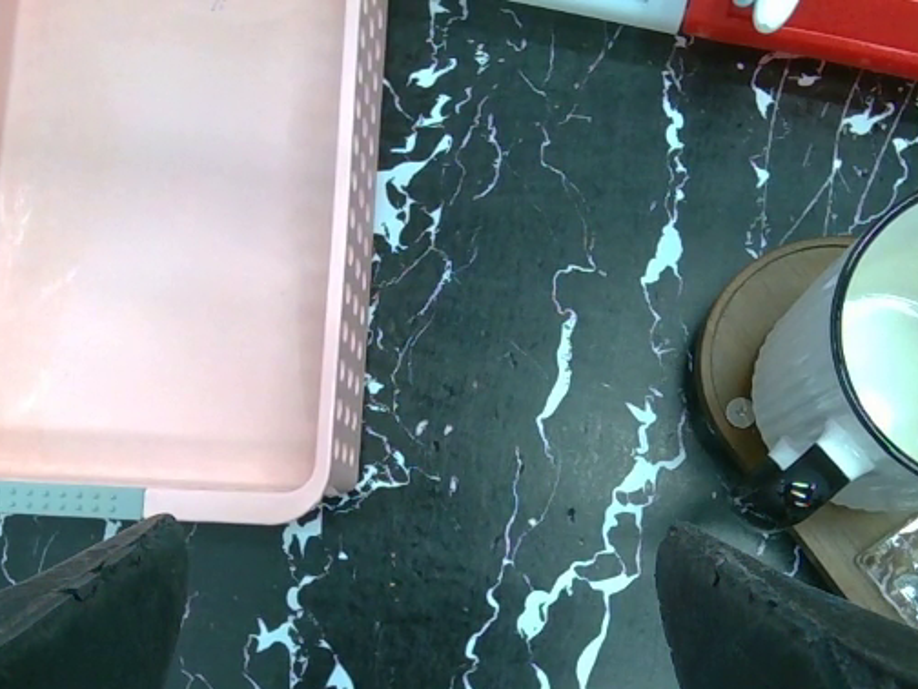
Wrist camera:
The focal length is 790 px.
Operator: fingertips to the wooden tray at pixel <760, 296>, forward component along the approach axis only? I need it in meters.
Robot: 0.157 meters.
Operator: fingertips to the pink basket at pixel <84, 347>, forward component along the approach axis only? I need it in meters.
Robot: 0.188 meters.
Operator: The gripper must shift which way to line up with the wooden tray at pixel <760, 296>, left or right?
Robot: Right.
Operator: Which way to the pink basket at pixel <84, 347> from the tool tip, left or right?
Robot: Left.
